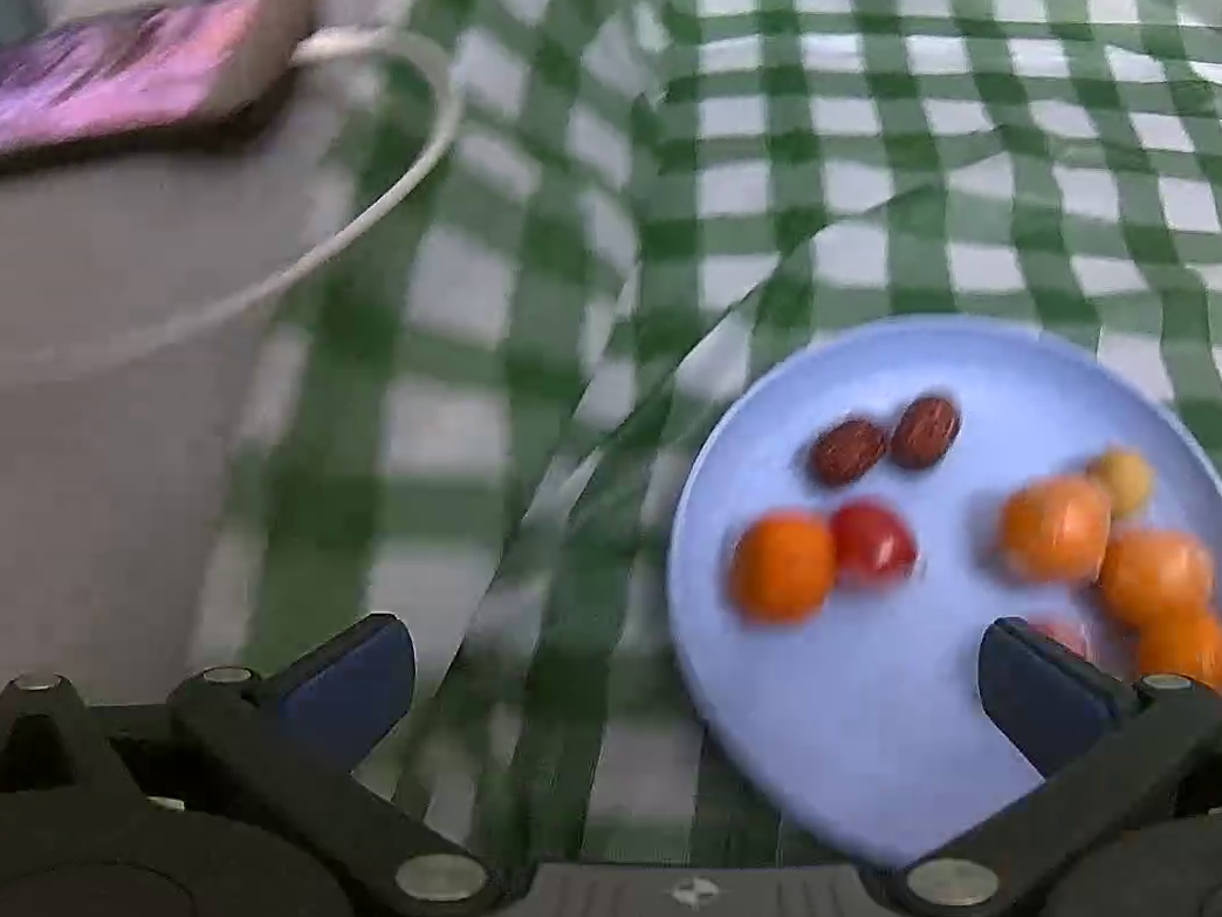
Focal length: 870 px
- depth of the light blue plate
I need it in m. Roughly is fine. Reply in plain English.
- From the lens, the light blue plate is about 0.25 m away.
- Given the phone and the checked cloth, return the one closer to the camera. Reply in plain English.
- Looking at the phone and the checked cloth, what sits nearer the lens is the phone.
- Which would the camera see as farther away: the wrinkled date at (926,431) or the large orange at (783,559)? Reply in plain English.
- Between the large orange at (783,559) and the wrinkled date at (926,431), the one that lies farther from the camera is the wrinkled date.
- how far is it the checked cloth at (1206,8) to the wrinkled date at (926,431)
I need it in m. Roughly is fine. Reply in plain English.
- distance from the checked cloth at (1206,8) to the wrinkled date at (926,431) is roughly 0.38 m
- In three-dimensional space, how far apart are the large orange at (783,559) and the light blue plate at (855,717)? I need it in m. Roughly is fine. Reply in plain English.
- Straight-line distance, the large orange at (783,559) to the light blue plate at (855,717): 0.05 m.
